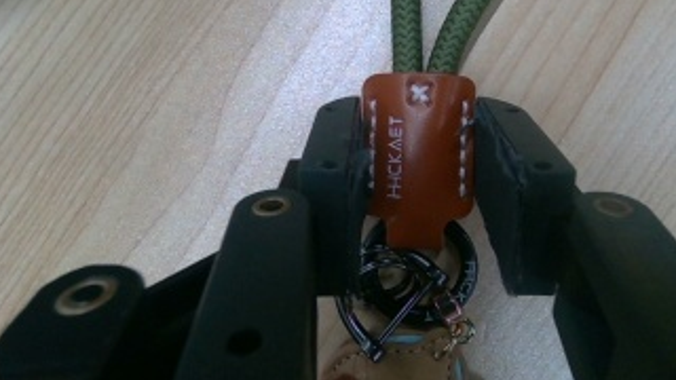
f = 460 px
The orange leather clasp measures 2 centimeters across.
The longest measurement of the orange leather clasp is around 3 centimeters.
From the lens, the orange leather clasp is about 9 centimeters away.
